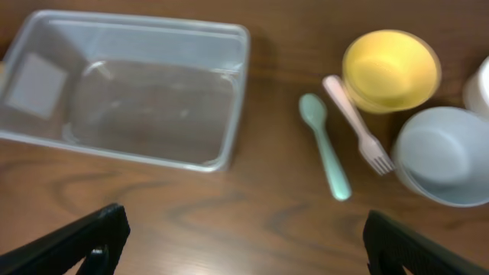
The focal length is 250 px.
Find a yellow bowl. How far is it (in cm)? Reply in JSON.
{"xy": [391, 62], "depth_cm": 37.2}
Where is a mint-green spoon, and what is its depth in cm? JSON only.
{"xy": [311, 105], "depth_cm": 36.8}
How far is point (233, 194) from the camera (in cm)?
34.8
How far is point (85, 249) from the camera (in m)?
0.072
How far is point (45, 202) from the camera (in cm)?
37.2
